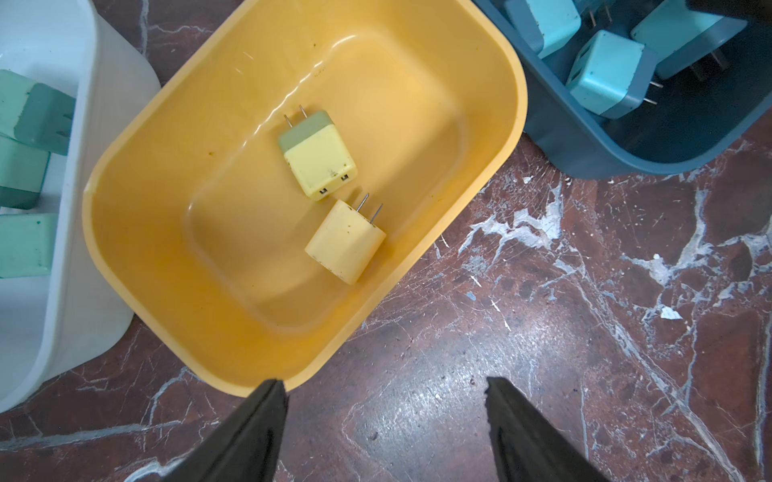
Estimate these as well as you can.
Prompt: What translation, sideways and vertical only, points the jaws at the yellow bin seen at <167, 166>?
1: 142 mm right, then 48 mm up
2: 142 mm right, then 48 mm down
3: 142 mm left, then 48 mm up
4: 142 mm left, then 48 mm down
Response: 3

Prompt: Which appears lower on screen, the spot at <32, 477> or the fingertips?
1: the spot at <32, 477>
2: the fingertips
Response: 1

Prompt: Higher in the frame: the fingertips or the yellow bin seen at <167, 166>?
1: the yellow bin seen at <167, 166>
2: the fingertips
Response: 1

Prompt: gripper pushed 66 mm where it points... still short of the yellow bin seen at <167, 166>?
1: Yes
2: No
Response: 1

